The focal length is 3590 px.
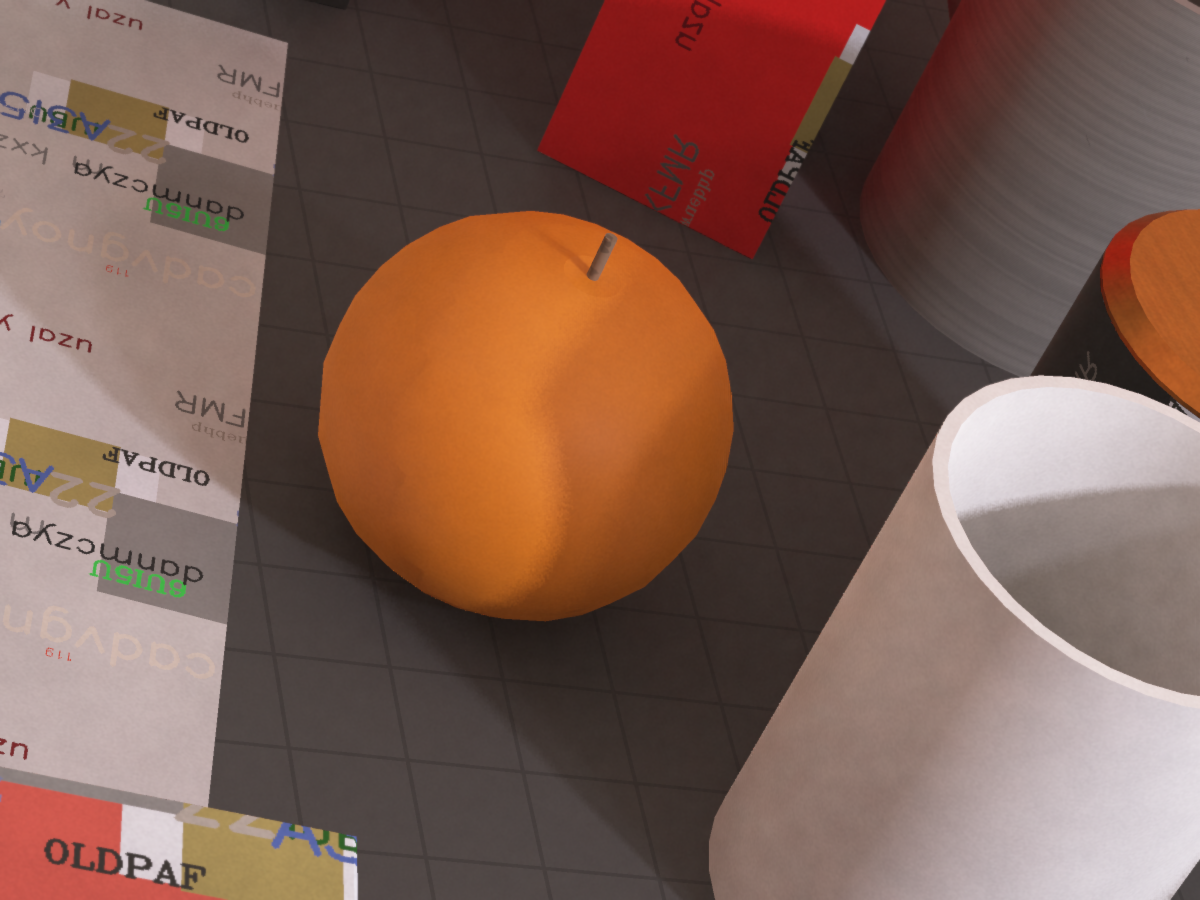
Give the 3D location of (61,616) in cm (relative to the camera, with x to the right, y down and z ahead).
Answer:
(-10.2, 3.2, 68.1)

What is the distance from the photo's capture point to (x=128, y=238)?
0.77 metres

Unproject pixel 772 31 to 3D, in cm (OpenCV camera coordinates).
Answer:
(3.9, -9.4, 80.8)

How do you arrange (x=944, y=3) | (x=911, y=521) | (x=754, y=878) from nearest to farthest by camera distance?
(x=911, y=521), (x=754, y=878), (x=944, y=3)

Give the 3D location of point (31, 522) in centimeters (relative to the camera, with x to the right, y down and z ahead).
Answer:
(-11.0, 1.4, 69.7)

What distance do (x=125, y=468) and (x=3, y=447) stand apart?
25 millimetres

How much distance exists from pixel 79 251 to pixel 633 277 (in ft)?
0.44

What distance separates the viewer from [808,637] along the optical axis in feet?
2.48

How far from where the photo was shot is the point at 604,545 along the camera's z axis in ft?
2.25

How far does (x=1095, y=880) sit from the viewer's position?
641 millimetres

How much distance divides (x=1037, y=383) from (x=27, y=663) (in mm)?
195

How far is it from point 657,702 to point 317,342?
0.11 meters

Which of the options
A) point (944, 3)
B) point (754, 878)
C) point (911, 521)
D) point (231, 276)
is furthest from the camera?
point (944, 3)

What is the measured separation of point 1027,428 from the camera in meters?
0.67

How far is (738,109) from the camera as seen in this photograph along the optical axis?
2.696 ft

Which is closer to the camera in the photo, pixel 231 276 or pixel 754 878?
pixel 754 878

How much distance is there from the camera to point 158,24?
827 mm

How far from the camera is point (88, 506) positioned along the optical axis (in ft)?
2.31

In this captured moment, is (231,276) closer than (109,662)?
No

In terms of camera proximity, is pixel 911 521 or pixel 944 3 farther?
pixel 944 3

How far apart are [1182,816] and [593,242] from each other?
16.2 centimetres

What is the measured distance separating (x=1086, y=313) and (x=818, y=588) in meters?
0.10

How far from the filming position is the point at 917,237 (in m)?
0.85
